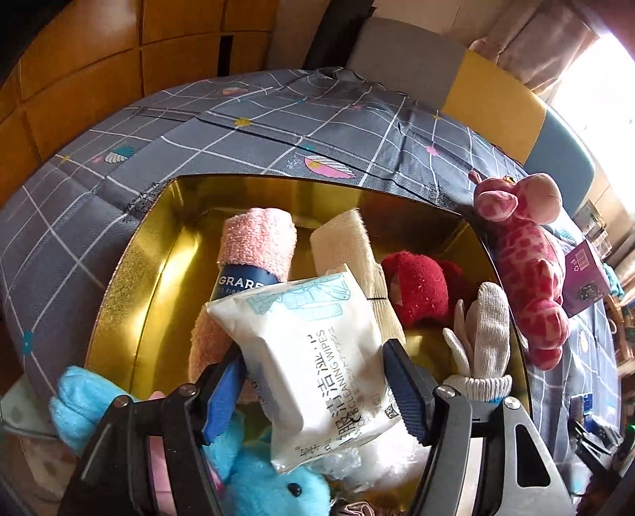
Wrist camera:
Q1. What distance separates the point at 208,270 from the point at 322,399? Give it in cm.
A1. Approximately 13.7 cm.

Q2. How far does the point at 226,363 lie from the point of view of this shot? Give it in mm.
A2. Approximately 87 mm.

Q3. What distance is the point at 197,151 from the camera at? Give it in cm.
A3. Approximately 26.6 cm.

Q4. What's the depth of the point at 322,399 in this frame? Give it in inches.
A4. Approximately 3.6 in.

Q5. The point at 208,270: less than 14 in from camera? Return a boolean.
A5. True

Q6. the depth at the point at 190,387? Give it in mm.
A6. Approximately 71 mm.

